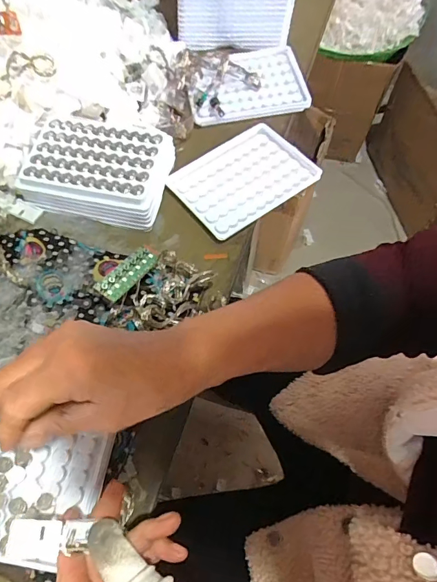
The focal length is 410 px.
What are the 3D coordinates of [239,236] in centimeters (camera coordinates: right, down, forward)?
(1.9, -4.9, 40.1)

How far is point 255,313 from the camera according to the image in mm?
284

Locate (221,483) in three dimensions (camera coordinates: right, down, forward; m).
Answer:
(0.006, 0.459, 0.915)

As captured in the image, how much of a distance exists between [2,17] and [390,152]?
3.548 feet

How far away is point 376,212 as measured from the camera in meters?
1.304

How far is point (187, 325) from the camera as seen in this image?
0.275 metres

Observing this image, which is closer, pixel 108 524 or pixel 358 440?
pixel 108 524

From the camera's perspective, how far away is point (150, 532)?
233 mm

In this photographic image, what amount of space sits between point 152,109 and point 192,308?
0.240 meters

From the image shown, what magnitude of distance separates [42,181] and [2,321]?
13.5 centimetres

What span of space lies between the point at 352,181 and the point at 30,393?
130.7cm

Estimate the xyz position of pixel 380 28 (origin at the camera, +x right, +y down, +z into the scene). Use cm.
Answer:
(40.7, -65.3, 116.8)

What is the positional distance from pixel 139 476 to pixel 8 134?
349mm

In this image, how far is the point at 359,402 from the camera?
17.57 inches

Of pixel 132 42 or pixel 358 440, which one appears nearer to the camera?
pixel 358 440

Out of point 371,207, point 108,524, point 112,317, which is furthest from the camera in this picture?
point 371,207

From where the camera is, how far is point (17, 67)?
1.380ft

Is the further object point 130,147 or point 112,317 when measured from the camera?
point 130,147

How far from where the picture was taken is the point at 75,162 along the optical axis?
40.4 cm

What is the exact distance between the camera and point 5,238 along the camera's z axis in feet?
1.288

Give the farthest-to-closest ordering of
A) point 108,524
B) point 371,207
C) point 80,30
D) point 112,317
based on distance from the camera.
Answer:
1. point 371,207
2. point 80,30
3. point 112,317
4. point 108,524

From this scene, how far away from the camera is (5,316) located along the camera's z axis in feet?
1.145

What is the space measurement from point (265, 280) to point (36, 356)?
953mm
